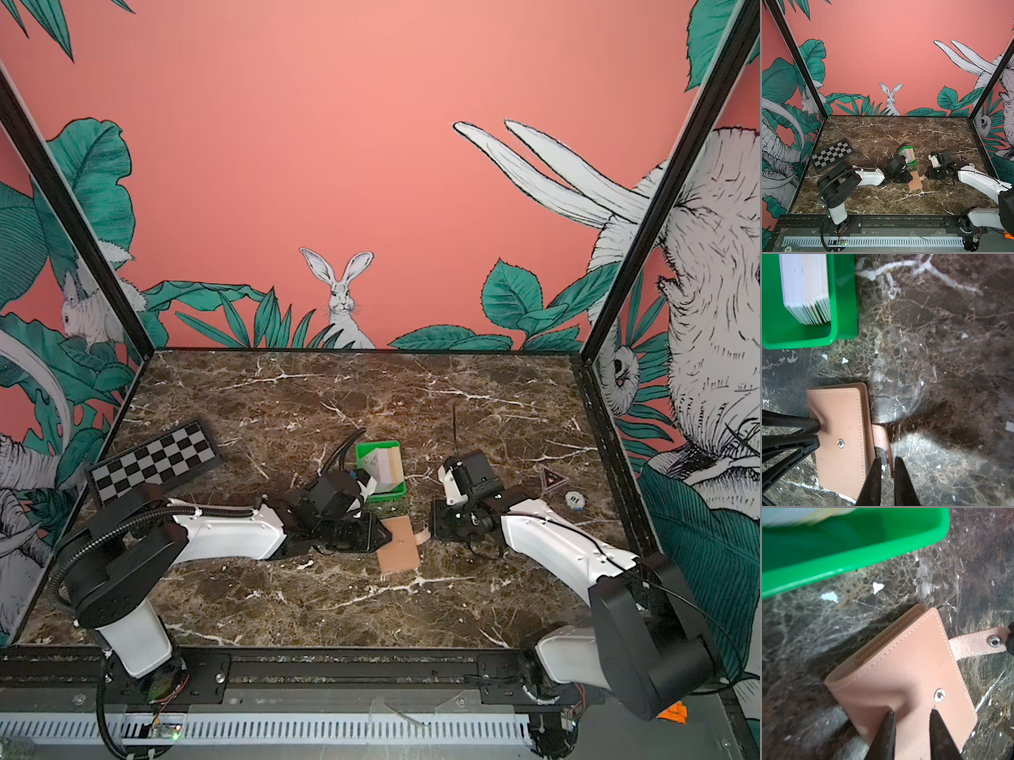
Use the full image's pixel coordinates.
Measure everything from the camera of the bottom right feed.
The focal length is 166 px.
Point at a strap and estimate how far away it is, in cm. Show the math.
Location: (973, 645)
Endpoints: (978, 631), (983, 655)
Size in the image = √((983 − 978)² + (655 − 631)²) = 25 px
True size ≈ 1.9 cm
Depth = focal length × true size ÷ size in the image = 166 × 1.9 ÷ 25 = 12.6 cm
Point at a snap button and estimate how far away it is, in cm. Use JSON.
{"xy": [939, 695], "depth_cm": 11.4}
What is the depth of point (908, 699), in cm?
9.9
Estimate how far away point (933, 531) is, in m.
0.074
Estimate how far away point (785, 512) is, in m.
0.062
